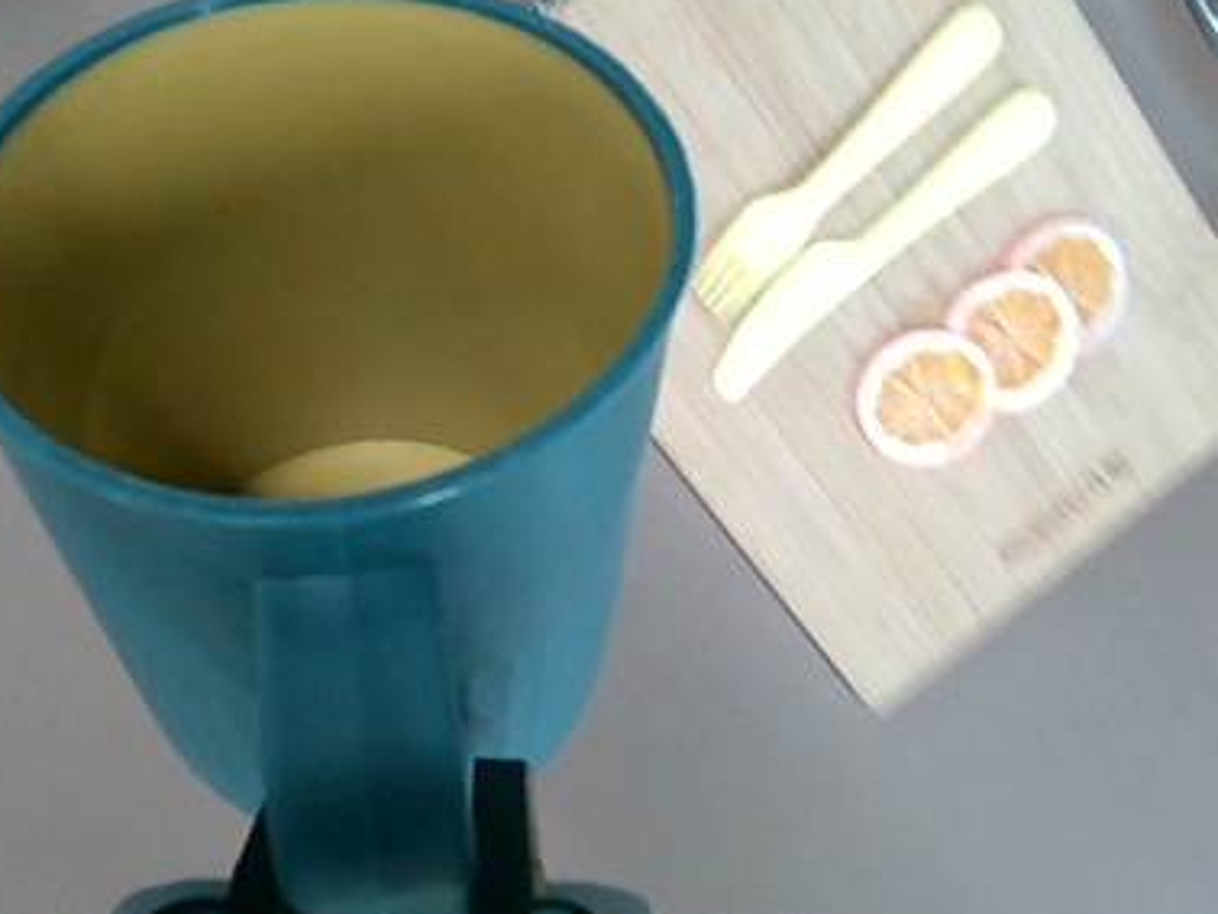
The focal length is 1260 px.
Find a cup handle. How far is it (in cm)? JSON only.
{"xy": [363, 734], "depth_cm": 11.4}
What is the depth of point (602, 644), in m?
0.173
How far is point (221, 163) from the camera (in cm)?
16.7
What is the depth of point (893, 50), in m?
0.490
